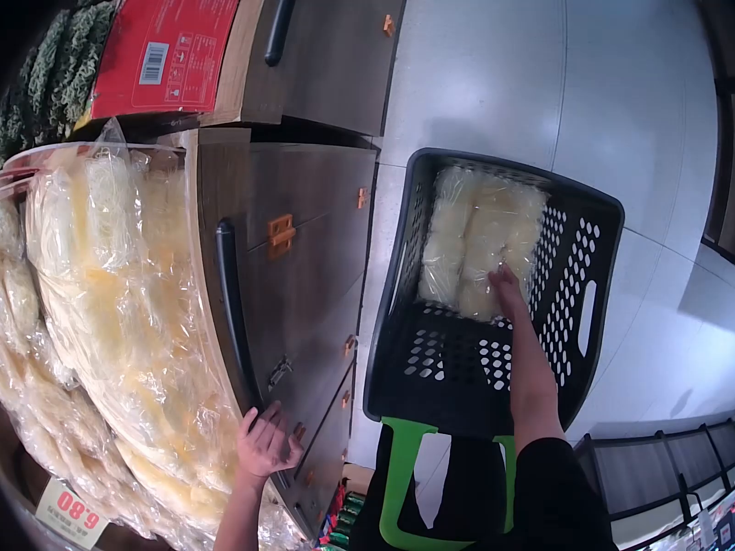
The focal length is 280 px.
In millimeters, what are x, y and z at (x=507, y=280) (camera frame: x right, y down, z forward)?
(311, 10, 575)

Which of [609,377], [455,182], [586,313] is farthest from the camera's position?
[609,377]

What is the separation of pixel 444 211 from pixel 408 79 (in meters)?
0.496

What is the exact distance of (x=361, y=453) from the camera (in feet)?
5.233

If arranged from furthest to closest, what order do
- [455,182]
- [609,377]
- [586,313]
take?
1. [609,377]
2. [455,182]
3. [586,313]

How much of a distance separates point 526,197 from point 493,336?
362 mm

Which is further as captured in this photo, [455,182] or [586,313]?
[455,182]

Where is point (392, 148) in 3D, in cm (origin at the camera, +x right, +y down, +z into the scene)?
(7.6, -41.6, 85.9)

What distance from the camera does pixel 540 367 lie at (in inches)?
14.99

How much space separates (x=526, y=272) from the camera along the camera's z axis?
0.705 metres

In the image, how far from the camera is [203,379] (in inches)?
12.00

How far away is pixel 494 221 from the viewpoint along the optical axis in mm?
646

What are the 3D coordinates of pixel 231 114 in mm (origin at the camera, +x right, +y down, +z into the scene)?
(-142, -164, 230)

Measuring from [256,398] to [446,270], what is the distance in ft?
1.718

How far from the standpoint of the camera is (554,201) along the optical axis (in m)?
0.594

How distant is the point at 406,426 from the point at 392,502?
0.135m

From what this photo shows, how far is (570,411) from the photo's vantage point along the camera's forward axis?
0.361 meters

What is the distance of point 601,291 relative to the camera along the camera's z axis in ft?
1.174

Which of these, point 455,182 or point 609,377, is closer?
point 455,182

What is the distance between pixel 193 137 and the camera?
0.623ft

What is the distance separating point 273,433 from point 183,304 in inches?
9.01

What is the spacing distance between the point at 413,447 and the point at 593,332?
1.194ft
